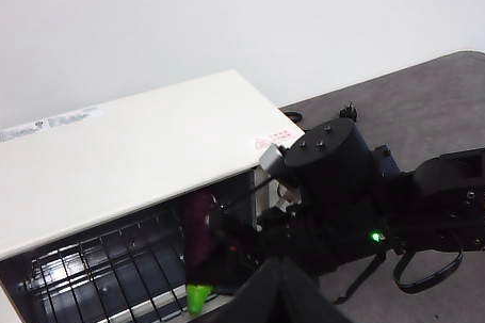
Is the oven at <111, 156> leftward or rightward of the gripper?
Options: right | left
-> left
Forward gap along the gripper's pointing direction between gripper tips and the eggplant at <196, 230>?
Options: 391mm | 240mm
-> 391mm
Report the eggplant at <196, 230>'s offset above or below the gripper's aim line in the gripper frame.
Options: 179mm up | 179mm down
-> 179mm down
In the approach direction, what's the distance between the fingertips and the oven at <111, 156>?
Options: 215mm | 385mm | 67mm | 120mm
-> 385mm
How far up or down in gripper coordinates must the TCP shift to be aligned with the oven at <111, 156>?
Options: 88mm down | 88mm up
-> 88mm down
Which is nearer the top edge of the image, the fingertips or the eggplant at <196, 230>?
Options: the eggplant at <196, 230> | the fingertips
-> the eggplant at <196, 230>
